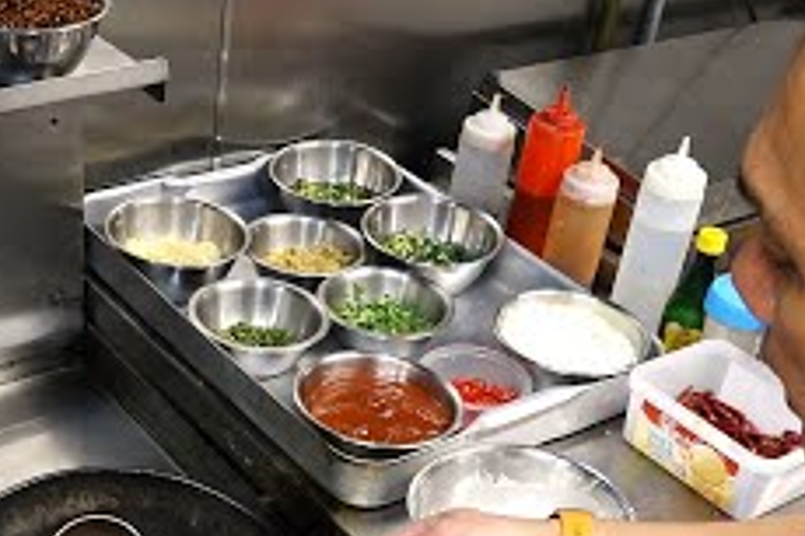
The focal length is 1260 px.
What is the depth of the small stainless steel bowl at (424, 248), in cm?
230.9
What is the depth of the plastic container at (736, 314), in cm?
206.6
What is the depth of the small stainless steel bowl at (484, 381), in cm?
209.2
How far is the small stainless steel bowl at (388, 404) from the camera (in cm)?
197.2
